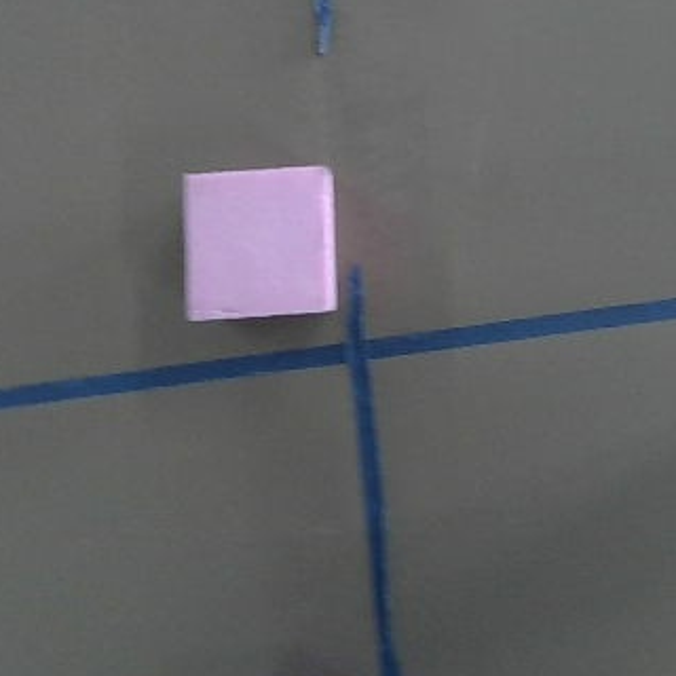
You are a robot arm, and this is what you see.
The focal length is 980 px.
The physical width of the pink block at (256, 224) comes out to 2.3 inches.
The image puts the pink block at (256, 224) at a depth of 15.5 inches.
